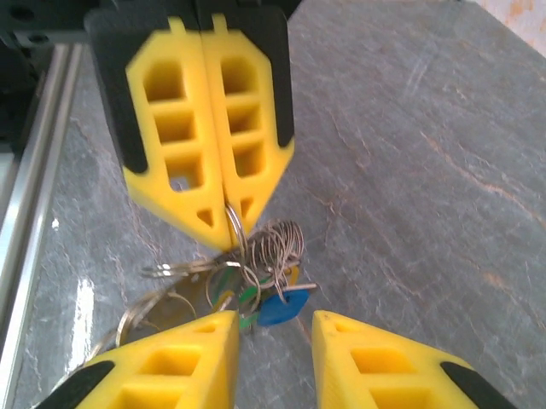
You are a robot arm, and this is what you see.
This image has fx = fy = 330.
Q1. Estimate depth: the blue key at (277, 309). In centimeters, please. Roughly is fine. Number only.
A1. 13

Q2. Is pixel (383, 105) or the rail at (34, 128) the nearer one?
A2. rail at (34, 128)

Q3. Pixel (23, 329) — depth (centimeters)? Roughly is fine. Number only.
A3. 22

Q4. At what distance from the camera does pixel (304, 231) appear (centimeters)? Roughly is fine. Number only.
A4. 29

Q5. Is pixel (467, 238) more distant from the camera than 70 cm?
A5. No.

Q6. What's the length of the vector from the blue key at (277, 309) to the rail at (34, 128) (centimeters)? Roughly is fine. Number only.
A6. 34

